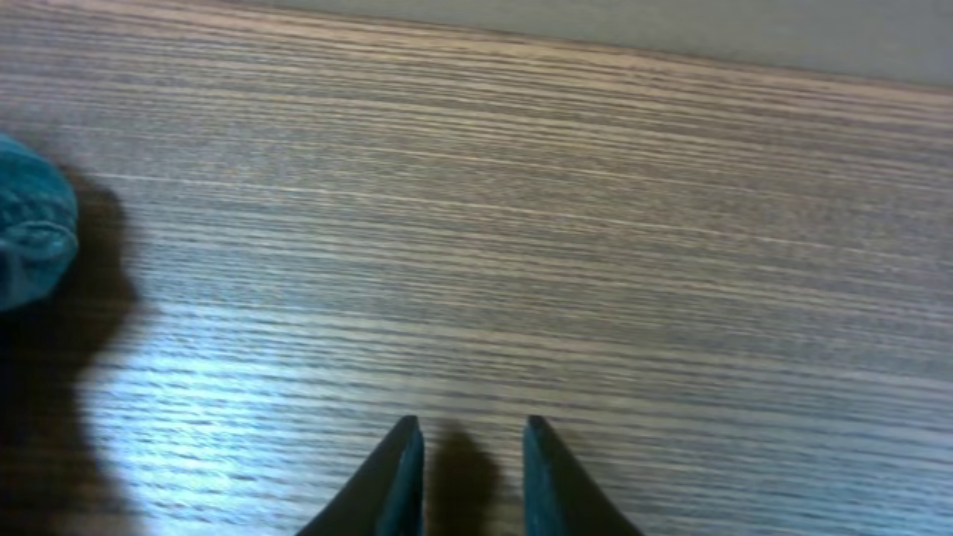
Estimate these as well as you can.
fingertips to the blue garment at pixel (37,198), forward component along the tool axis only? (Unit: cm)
3.6cm.
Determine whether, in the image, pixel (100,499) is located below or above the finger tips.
Below.
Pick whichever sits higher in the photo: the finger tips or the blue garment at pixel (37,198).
The blue garment at pixel (37,198).
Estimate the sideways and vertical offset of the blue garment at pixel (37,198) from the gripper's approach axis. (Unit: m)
Left 0.101m, up 0.038m.
